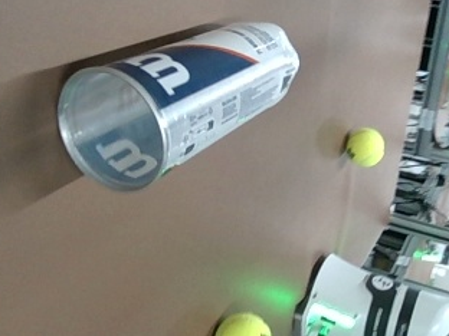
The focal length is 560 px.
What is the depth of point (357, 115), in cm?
101.2
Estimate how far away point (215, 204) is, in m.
0.557
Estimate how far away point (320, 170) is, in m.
0.869
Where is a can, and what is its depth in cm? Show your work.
Pixel: (179, 99)
Edges: (163, 46), (197, 154)
Size in the image = sqrt((197 - 163)^2 + (154 - 46)^2) = 113 px
Actual size: about 7.4 cm
Distance from the camera = focal length * actual size / size in the image = 560 * 7.4 / 113 = 36.7 cm
